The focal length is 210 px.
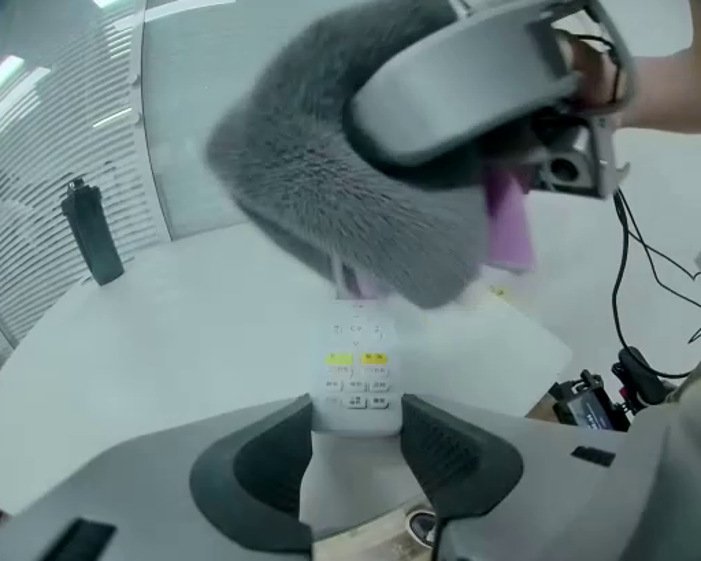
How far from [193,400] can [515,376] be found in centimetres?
21.8

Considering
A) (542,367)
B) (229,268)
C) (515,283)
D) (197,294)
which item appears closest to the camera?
(542,367)

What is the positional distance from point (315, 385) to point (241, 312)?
13.3 cm

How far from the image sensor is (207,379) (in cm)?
11.0

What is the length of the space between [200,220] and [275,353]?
1.811ft

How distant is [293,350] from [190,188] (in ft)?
1.864

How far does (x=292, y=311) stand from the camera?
0.601 feet

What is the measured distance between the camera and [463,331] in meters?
0.158

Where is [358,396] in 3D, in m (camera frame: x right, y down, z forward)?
(0.003, 0.044, 0.071)

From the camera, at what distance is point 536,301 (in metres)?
0.586

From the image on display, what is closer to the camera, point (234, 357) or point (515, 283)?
point (234, 357)

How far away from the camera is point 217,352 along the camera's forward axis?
13.2 cm

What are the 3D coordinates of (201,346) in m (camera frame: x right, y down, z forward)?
(-0.116, 0.049, 0.136)

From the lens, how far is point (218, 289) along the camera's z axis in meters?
0.215

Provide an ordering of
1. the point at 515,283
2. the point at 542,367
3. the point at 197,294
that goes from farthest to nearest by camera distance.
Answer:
1. the point at 515,283
2. the point at 197,294
3. the point at 542,367

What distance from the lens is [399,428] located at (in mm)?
64

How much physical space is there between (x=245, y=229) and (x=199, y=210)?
0.171 meters

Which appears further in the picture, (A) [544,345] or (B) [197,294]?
(B) [197,294]

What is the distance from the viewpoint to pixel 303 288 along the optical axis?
0.726 feet

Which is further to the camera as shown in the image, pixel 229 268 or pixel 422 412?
pixel 229 268

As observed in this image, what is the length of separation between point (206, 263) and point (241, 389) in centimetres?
25.4

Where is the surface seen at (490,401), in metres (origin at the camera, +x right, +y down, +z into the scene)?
(0.092, 0.077, 0.104)

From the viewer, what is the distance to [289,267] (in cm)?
26.5
